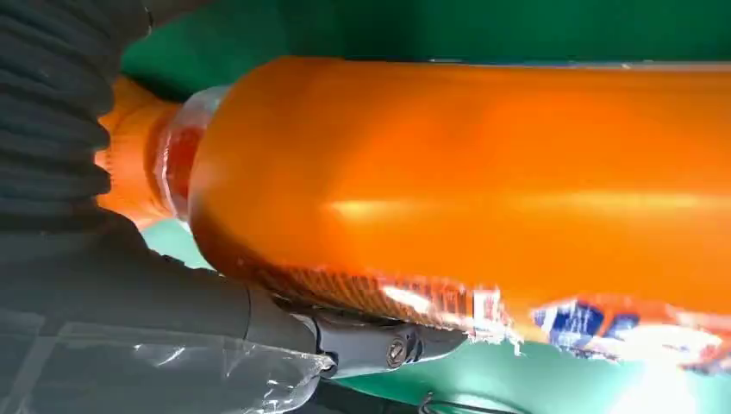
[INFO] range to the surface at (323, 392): 61.8 cm.
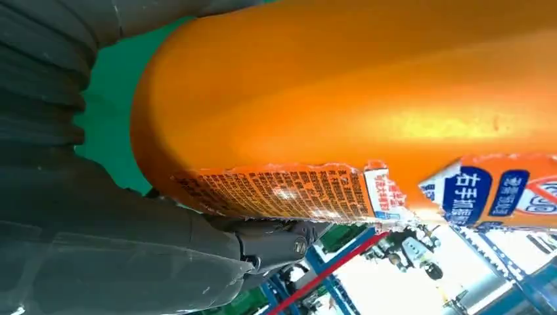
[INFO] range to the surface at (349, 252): 216.1 cm.
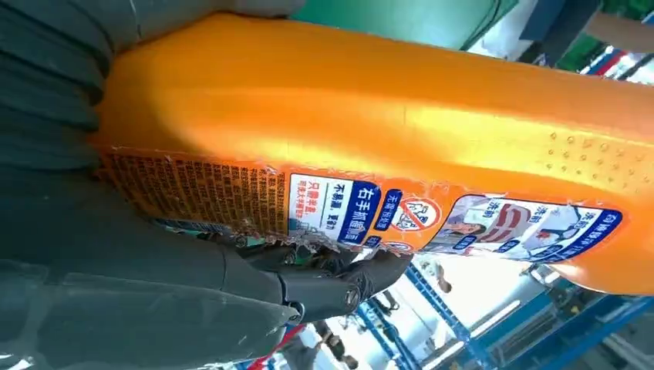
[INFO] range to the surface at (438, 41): 57.6 cm.
